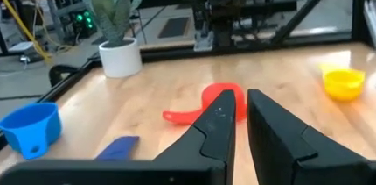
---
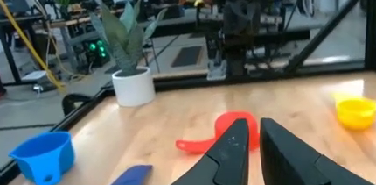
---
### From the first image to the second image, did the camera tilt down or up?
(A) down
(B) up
B

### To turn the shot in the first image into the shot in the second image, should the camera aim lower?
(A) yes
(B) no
B

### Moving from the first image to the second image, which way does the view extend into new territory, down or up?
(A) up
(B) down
A

